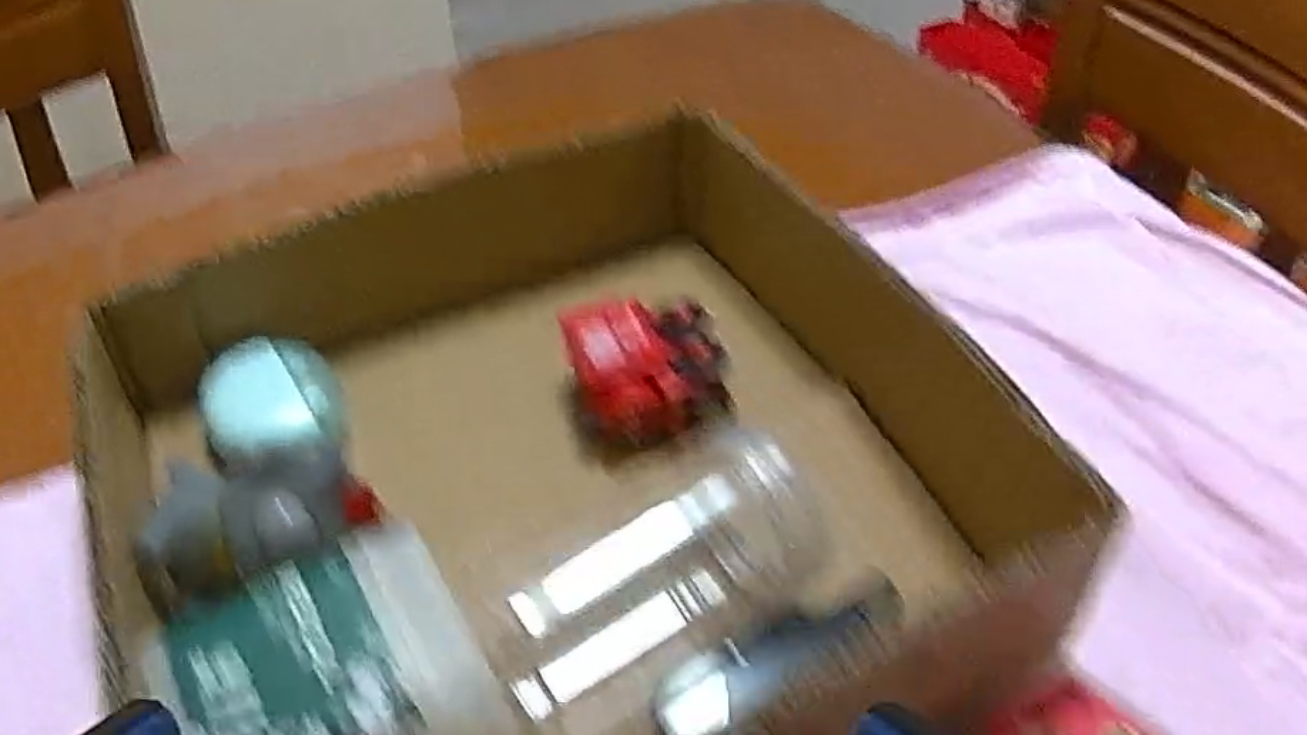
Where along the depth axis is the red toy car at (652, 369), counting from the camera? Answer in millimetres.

345 mm.

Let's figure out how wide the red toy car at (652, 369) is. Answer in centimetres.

5.0 cm.

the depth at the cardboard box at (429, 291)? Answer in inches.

16.2 in.

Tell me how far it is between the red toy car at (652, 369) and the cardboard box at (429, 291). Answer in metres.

0.110 m.

